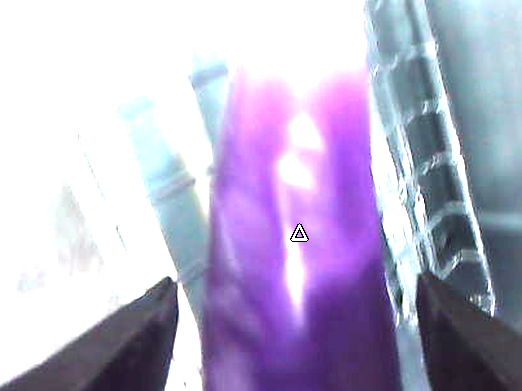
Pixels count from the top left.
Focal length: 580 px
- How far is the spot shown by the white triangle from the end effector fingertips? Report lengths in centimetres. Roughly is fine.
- approx 3 cm
